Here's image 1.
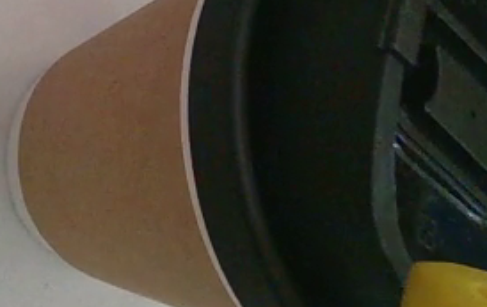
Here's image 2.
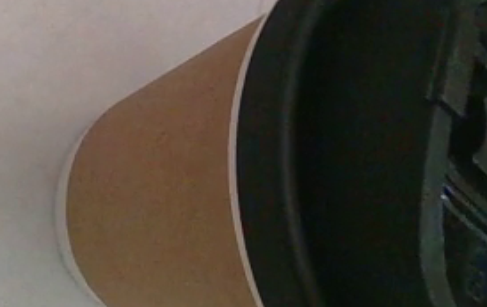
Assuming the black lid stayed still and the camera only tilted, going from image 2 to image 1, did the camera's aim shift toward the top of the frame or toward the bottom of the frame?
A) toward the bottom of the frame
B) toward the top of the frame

A

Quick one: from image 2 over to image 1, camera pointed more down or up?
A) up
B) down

B

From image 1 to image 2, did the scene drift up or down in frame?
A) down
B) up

A

